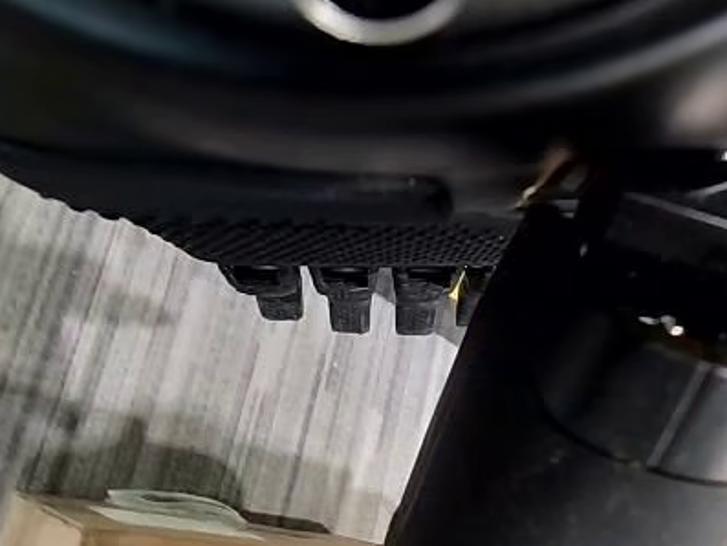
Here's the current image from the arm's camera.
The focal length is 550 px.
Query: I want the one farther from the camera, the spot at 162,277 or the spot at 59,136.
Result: spot at 162,277
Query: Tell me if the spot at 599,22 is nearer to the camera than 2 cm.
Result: no
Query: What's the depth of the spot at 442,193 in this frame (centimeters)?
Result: 6.6
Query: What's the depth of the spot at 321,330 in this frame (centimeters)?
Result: 73.5
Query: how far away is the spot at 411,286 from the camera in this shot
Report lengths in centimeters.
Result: 15.3
